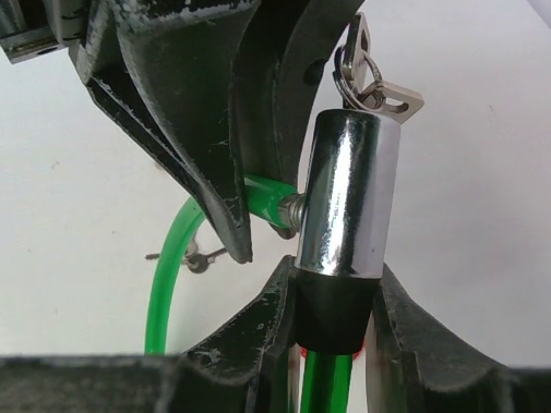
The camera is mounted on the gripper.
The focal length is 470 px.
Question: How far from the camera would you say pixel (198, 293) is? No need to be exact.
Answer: approx. 34 centimeters

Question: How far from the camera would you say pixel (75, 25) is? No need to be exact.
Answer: approx. 11 centimeters

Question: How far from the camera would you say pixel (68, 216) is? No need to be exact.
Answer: approx. 36 centimeters

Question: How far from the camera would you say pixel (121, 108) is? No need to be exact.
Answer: approx. 15 centimeters

